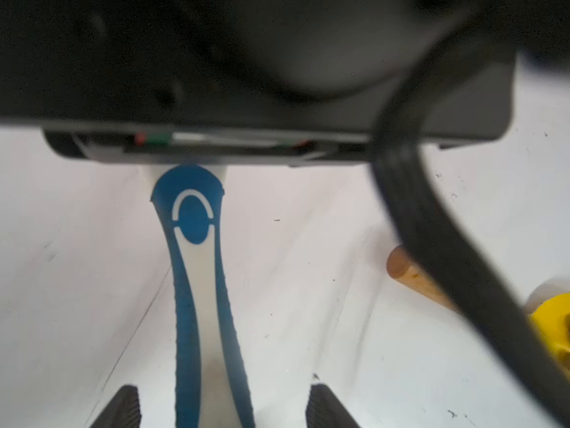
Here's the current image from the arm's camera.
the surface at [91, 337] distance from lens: 173 mm.
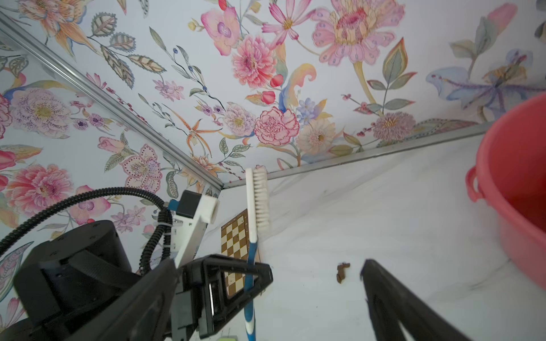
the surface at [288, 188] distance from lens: 626 mm.
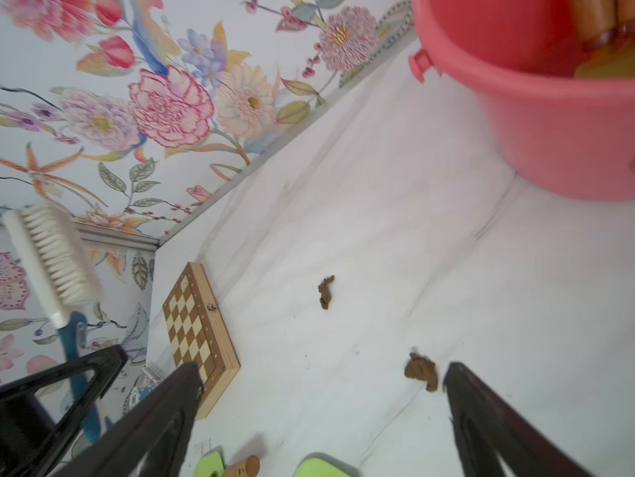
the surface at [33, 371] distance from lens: 561 mm.
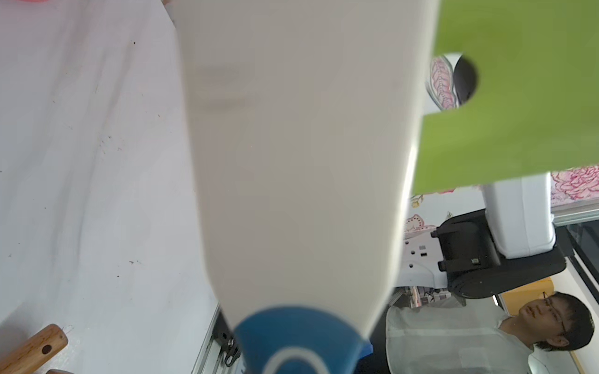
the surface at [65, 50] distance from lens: 355 mm.
